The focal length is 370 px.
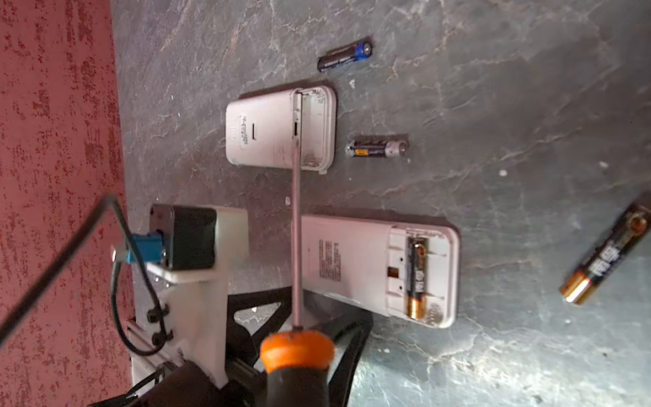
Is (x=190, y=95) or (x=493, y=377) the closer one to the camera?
(x=493, y=377)

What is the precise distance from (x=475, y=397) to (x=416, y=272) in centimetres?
7.0

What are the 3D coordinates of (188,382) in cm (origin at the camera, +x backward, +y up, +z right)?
(-18.9, -9.1, -7.5)

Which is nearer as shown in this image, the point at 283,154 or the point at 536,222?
the point at 536,222

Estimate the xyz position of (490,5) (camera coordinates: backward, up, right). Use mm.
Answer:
(-197, 88, 78)

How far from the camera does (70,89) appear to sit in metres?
0.64

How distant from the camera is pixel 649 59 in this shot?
157 mm

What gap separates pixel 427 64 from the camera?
22.1 centimetres

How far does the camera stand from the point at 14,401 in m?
0.56

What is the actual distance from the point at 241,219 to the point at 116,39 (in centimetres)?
58.1

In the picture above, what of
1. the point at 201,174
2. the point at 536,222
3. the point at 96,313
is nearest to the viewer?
the point at 536,222

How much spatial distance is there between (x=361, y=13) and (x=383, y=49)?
0.03 meters

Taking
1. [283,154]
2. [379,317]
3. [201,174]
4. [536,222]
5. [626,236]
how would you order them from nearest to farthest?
[626,236], [536,222], [379,317], [283,154], [201,174]

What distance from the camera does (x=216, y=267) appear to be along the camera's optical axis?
0.19 m

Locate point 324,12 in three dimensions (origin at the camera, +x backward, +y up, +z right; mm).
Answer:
(-276, 124, -3)

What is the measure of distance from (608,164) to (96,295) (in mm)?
755

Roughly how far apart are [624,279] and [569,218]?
0.098 ft

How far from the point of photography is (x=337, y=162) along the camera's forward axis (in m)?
0.27

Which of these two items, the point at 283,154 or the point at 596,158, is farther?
the point at 283,154

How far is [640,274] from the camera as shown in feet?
0.52

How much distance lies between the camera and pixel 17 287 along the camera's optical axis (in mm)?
569

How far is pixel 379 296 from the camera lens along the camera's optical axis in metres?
0.24

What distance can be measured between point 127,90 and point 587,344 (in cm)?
65.8
